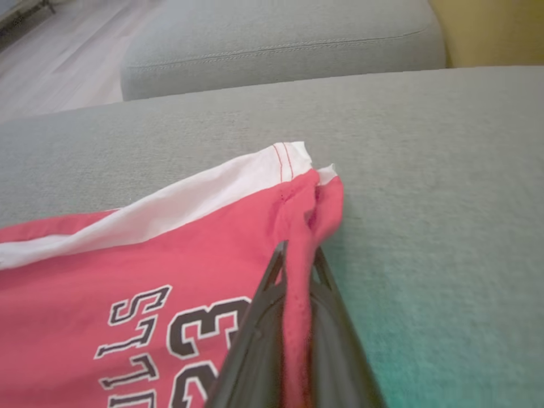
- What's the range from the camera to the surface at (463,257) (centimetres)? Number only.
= 13.2
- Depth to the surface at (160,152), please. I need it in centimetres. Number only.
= 23.7
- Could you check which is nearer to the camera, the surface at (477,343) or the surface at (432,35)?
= surface at (477,343)
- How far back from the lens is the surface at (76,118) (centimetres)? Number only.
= 32.1
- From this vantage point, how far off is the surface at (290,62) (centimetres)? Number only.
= 44.2
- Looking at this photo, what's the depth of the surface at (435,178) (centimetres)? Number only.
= 16.8
